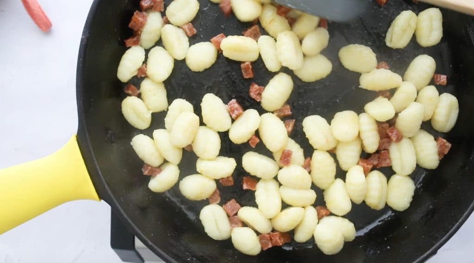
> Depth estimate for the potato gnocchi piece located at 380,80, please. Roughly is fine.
483 millimetres
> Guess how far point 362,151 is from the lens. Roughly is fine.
507 millimetres
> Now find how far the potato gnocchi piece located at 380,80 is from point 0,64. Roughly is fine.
286 millimetres
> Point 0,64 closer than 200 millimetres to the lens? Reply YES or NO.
NO
